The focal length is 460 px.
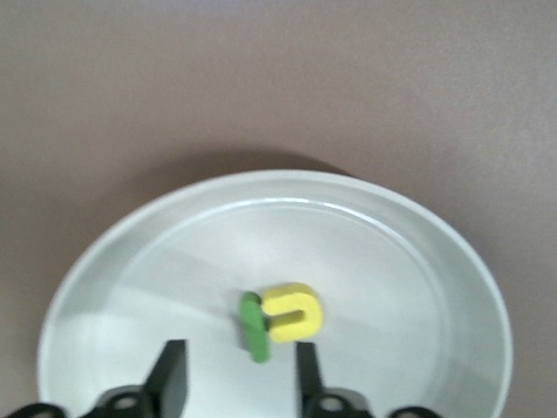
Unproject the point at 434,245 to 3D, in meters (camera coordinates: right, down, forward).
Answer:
(0.063, 0.015, 0.183)

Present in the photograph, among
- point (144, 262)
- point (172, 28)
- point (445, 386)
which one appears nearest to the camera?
point (172, 28)

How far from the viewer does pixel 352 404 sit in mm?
119

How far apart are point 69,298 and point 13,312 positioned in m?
0.045

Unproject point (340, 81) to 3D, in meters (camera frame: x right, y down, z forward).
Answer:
(0.024, -0.049, 0.175)

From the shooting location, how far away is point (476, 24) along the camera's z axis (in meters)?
0.171

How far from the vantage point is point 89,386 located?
0.661ft

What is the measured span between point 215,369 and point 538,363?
16.1 cm

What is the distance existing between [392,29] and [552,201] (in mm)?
105

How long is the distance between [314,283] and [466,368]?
0.081 metres

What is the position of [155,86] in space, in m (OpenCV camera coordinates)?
(-0.047, -0.046, 0.170)

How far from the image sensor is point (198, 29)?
16.5cm

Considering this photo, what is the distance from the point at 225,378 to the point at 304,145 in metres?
0.115

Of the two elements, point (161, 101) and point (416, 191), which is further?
point (416, 191)

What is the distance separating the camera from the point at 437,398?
217 mm

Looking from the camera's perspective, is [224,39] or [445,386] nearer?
[224,39]

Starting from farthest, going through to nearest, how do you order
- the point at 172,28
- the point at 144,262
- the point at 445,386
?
the point at 445,386
the point at 144,262
the point at 172,28

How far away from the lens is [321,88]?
0.175 meters

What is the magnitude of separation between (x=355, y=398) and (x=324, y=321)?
64 mm

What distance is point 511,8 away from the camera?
0.559ft

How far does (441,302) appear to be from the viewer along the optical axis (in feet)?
0.655

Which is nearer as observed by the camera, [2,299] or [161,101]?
[161,101]

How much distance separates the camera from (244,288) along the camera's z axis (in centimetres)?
19.7
